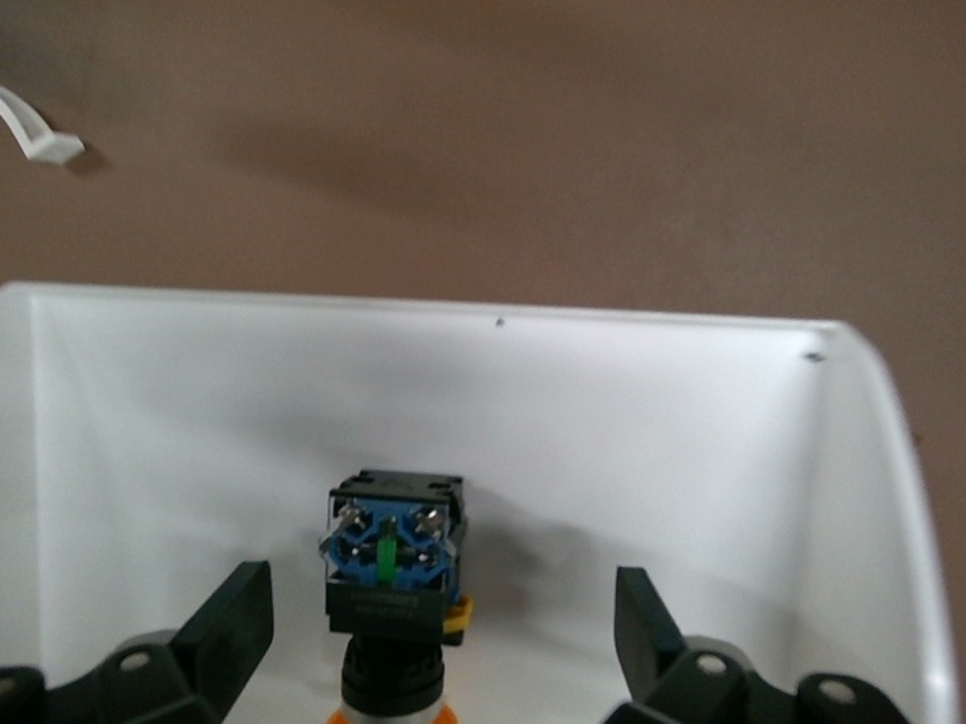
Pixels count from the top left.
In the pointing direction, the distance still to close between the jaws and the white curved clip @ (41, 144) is 0.241 m.
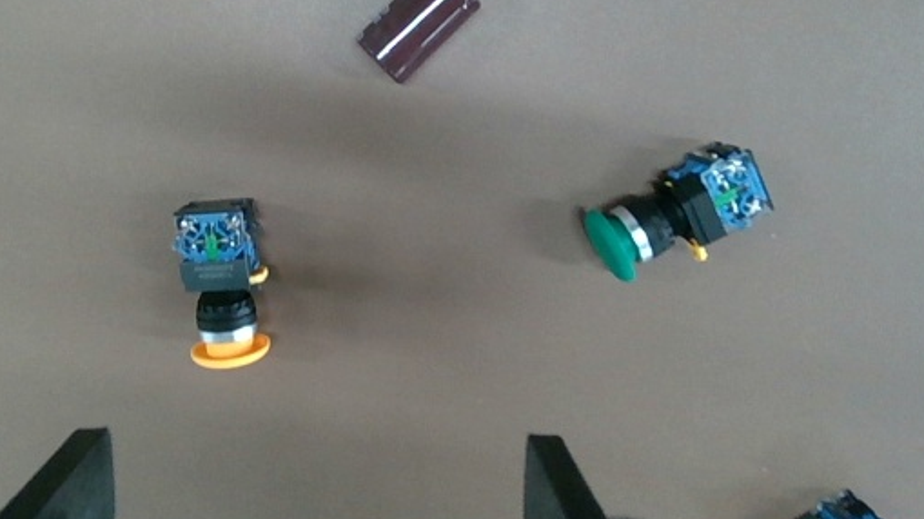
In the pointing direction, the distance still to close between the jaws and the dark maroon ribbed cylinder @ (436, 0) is 0.156 m.
